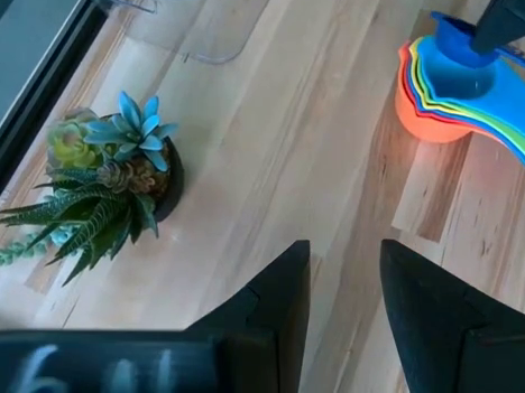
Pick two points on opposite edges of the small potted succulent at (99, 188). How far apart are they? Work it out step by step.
Physical size ≈ 13.2 cm
Endpoints: (54, 263), (156, 96)
Apparent size = √((156 − 54)² + (263 − 96)²) = 196 px
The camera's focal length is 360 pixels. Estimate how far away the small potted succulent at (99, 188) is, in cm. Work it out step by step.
Depth = focal length × physical size ÷ apparent size = 360 × 13.2 ÷ 196 = 24.2 cm
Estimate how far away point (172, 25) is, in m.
0.392
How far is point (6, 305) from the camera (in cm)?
32.4
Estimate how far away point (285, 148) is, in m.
0.349
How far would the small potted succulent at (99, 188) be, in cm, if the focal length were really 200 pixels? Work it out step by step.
Depth = focal length × physical size ÷ apparent size = 200 × 13.2 ÷ 196 = 13.5 cm
